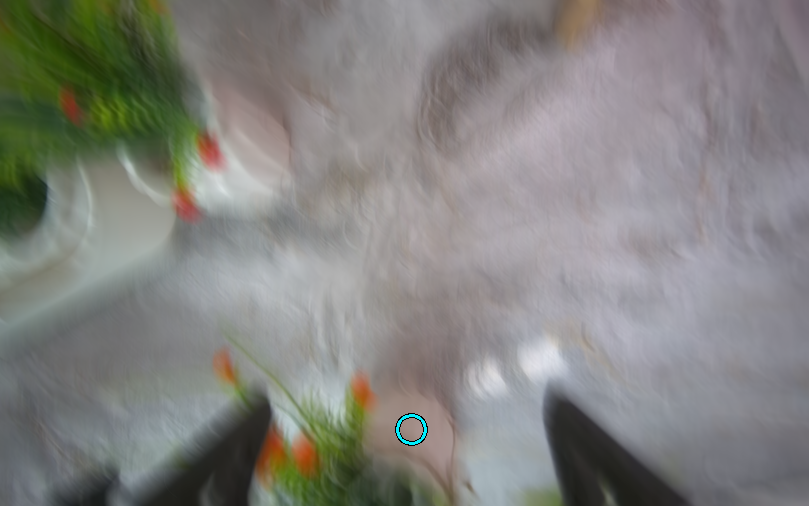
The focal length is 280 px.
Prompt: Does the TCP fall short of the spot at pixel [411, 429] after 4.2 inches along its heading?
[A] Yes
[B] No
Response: B

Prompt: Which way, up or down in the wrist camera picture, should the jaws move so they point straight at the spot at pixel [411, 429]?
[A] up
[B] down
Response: B

